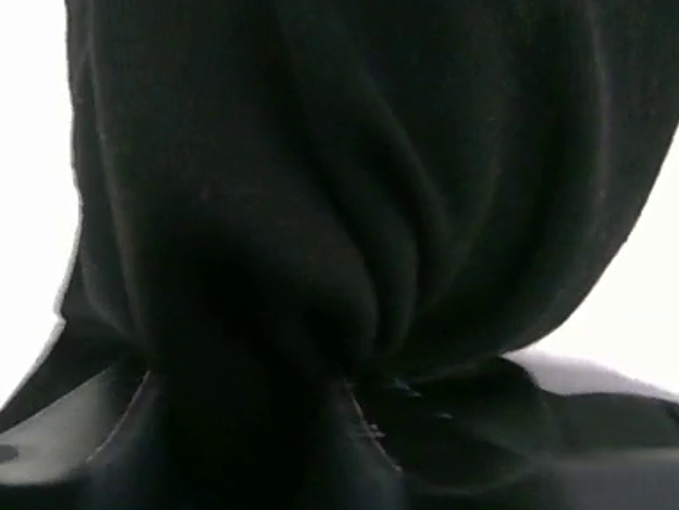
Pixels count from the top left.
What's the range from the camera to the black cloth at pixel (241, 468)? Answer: 4.7 inches
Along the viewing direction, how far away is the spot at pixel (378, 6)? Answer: 4.0 inches
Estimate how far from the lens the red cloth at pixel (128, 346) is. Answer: I don't see the red cloth anywhere in the frame.
